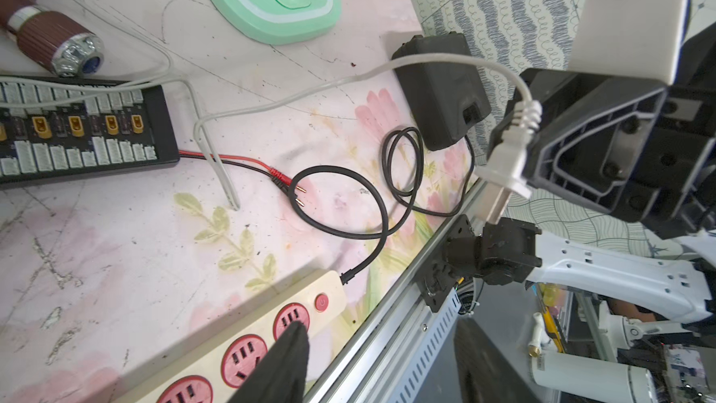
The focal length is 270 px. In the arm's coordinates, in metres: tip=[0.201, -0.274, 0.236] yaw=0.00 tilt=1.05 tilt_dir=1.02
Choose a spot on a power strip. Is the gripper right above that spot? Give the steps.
Power strip: pixel (173, 401)
Where the gripper would land: (220, 309)
Offset right in the picture ≈ -0.026 m
Offset up in the picture ≈ -0.055 m
Picture right, in the arm's axes = (cos(yaw), sin(yaw)) = (cos(0.00), sin(0.00)) = (1.000, 0.000)
Picture up, in the arm's axes = (-sin(yaw), cos(yaw)) = (0.000, 1.000)
Move = offset right × picture right + offset up × picture up = -0.026 × (1.000, 0.000) + (-0.055) × (0.000, 1.000) = (-0.026, -0.055) m
New position = tip + move = (0.201, -0.274) + (-0.026, -0.055) = (0.175, -0.329) m
Distance to move = √((-0.026)² + (-0.055)²) = 0.061 m
Lined up (within 0.02 m)? 0.061 ≥ 0.02, so no
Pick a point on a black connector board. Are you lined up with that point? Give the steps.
Black connector board: pixel (109, 134)
Where the gripper would land: (220, 309)
Offset right in the picture ≈ -0.106 m
Offset up in the picture ≈ 0.121 m
Picture right, in the arm's axes = (cos(yaw), sin(yaw)) = (cos(0.00), sin(0.00)) = (1.000, 0.000)
Picture up, in the arm's axes = (-sin(yaw), cos(yaw)) = (0.000, 1.000)
Move = offset right × picture right + offset up × picture up = -0.106 × (1.000, 0.000) + 0.121 × (0.000, 1.000) = (-0.106, 0.121) m
New position = tip + move = (0.201, -0.274) + (-0.106, 0.121) = (0.095, -0.153) m
Distance to move = √((-0.106)² + 0.121²) = 0.161 m
Lined up (within 0.02 m)? 0.161 ≥ 0.02, so no
